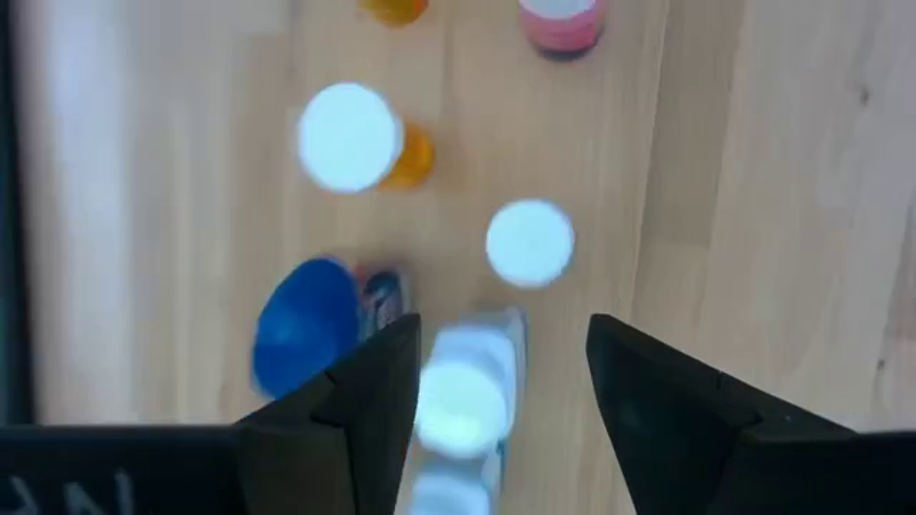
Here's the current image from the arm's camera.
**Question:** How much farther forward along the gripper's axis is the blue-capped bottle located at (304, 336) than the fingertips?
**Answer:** 66 mm.

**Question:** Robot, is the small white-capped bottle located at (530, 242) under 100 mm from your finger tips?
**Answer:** Yes.

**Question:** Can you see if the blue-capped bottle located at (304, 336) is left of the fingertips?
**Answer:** Yes.

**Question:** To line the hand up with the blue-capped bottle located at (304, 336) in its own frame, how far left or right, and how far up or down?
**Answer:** 73 mm left, then 35 mm down.

